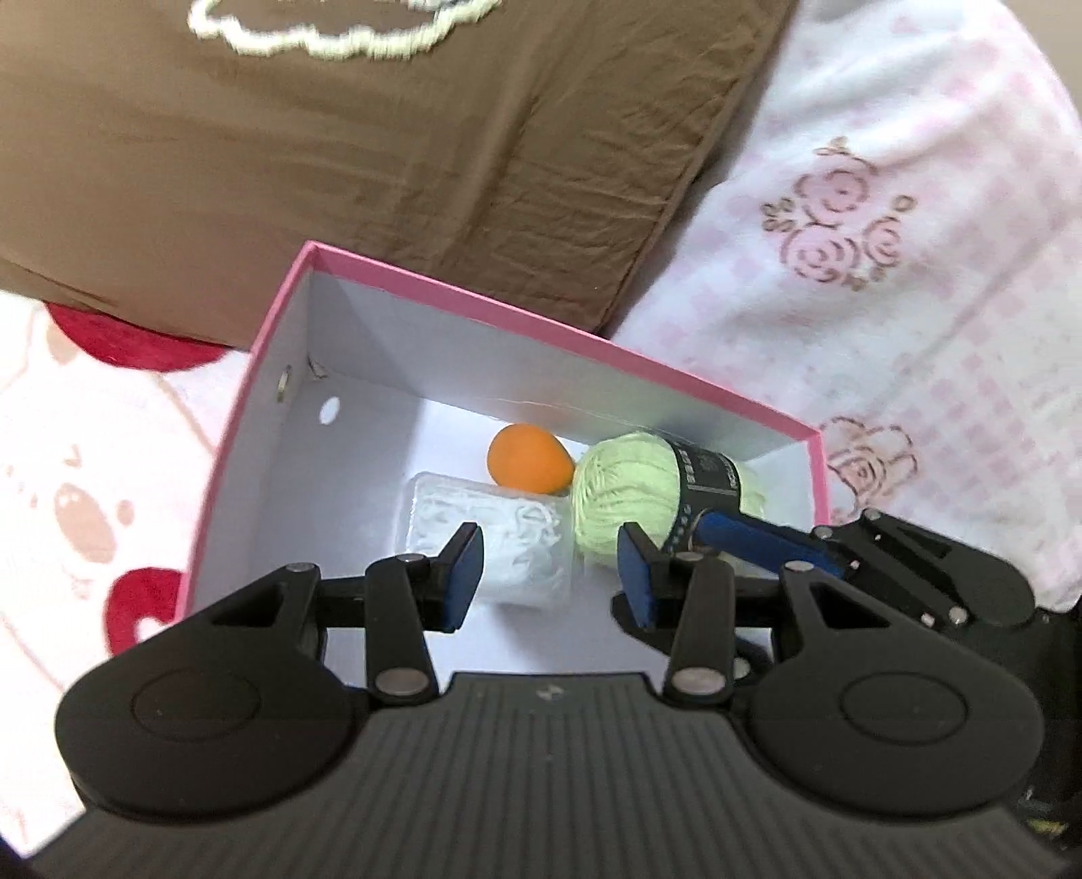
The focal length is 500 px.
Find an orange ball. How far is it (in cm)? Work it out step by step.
Location: (528, 467)
Edges: (487, 450), (574, 468)
Apparent size = √((574 - 487)² + (468 - 450)²) = 89 px
Real size ≈ 4.9 cm
Distance from the camera = focal length × real size / apparent size = 500 × 4.9 / 89 = 27.5 cm
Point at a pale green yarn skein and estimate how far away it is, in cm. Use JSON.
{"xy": [629, 494], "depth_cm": 25.4}
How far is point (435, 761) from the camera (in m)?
0.05
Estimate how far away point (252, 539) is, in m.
0.20
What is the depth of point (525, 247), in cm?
20.7
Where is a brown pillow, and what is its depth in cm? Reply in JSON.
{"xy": [406, 149], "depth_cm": 16.7}
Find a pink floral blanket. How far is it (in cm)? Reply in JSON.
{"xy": [913, 271], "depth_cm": 19.9}
